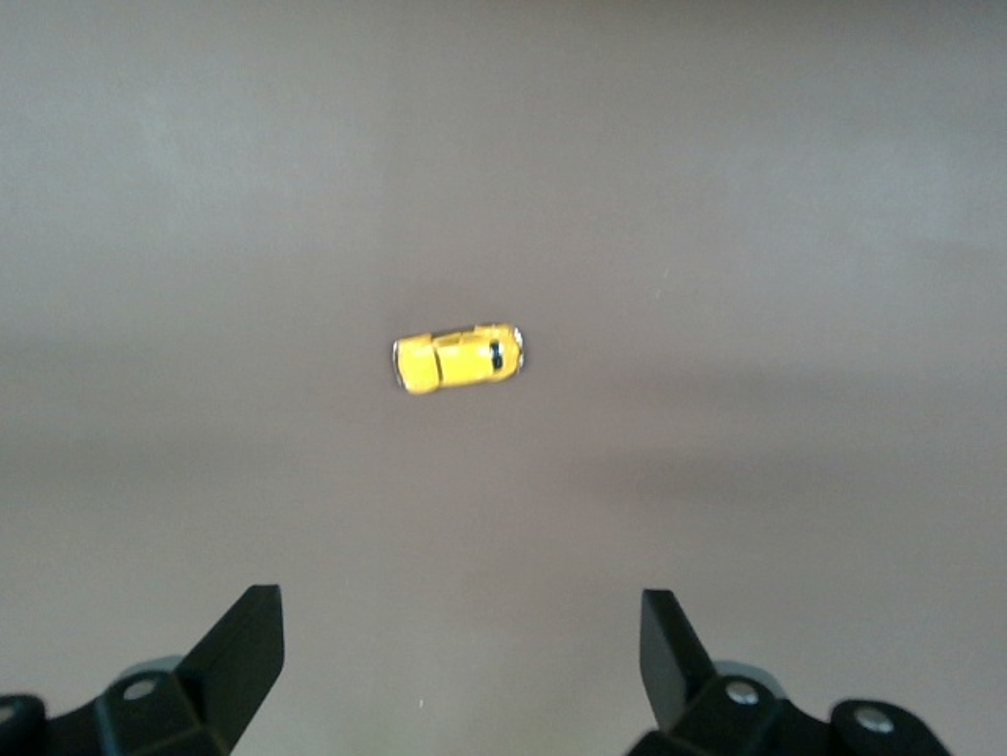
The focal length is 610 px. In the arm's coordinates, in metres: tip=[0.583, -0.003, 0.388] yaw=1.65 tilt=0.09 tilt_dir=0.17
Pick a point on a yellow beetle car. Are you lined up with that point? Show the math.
Yellow beetle car: pixel (483, 353)
Where the gripper would land: (486, 366)
Error right in the image ≈ -0.002 m
Error up in the image ≈ 0.011 m
Image right, in the arm's axes = (cos(yaw), sin(yaw)) = (cos(1.65), sin(1.65)) = (-0.079, 0.997)
Image up, in the arm's axes = (-sin(yaw), cos(yaw)) = (-0.997, -0.079)
Move = error right × image right + error up × image up = -0.002 × (-0.079, 0.997) + 0.011 × (-0.997, -0.079) = (-0.011, -0.003) m
Target = tip + move = (0.583, -0.003) + (-0.011, -0.003) = (0.572, -0.006) m
Distance to move = √((-0.011)² + (-0.003)²) = 0.011 m
Lined up (within 0.02 m)? 0.011 < 0.02, so yes
